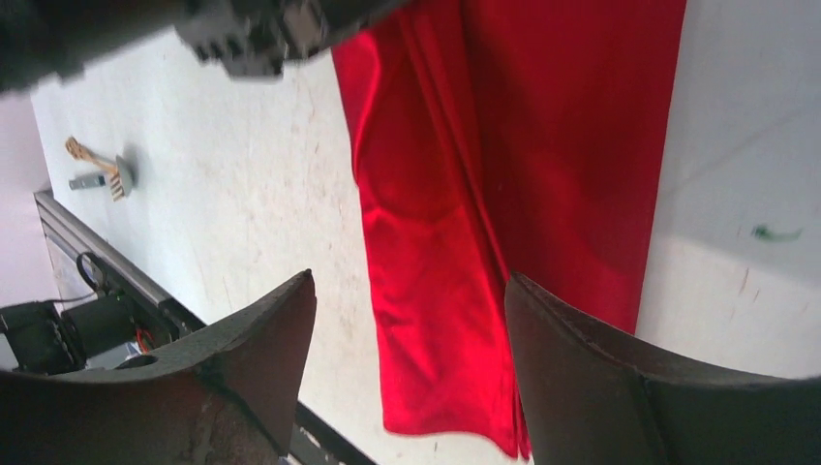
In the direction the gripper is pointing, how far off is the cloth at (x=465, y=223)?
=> 4.6 cm.
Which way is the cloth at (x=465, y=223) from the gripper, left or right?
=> Right.
